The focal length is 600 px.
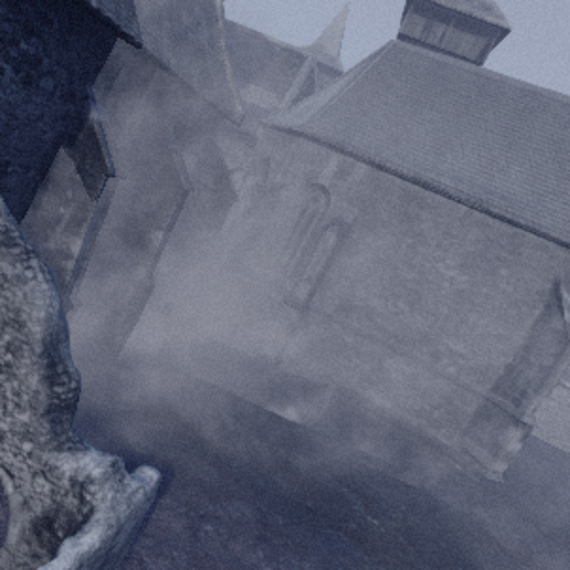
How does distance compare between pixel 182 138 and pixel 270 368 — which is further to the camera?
pixel 270 368

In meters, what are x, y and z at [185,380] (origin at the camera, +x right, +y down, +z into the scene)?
(-2.80, 2.65, 16.31)

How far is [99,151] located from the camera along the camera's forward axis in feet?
32.6

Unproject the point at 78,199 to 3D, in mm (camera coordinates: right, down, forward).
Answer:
(-3611, -1483, 10072)

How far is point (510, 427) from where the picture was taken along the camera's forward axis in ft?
64.8

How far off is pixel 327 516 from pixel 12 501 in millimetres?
7921

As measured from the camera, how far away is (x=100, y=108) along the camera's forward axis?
10.3 m

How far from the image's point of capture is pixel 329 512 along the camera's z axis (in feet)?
43.3

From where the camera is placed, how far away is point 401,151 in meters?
21.9

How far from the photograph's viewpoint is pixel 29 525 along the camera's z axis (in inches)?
258

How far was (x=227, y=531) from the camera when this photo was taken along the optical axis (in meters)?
10.5

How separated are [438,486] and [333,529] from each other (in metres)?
6.64

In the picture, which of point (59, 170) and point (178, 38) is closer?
point (59, 170)

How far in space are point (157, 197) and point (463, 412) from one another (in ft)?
41.4

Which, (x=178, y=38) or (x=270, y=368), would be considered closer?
(x=178, y=38)

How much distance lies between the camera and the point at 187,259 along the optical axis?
1938 cm

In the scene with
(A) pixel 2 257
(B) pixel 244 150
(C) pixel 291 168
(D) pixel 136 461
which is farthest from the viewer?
(B) pixel 244 150

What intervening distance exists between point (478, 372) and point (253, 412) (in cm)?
824

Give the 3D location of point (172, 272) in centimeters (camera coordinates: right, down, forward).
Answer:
(-373, -37, 1931)

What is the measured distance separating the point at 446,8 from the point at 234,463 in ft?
76.0

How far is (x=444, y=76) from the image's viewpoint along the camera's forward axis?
23619 mm

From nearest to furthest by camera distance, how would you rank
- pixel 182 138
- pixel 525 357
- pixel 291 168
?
1. pixel 182 138
2. pixel 525 357
3. pixel 291 168

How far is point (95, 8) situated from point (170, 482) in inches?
319
